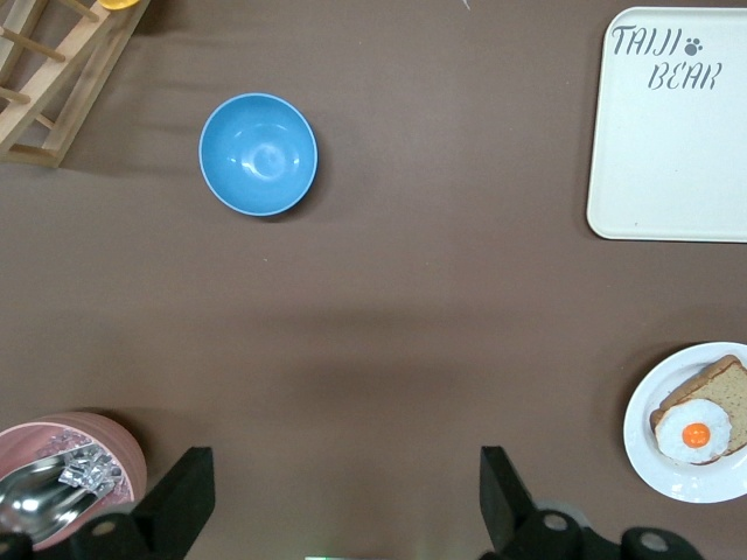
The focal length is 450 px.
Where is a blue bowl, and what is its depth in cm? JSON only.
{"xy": [258, 145], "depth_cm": 54.4}
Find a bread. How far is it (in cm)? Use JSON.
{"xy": [719, 384], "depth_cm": 55.9}
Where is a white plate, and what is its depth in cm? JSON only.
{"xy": [719, 481], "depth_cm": 58.8}
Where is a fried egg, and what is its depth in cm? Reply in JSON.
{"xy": [693, 431], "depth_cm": 57.2}
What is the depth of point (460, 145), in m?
0.552
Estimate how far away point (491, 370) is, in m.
0.598
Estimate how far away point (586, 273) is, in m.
0.575
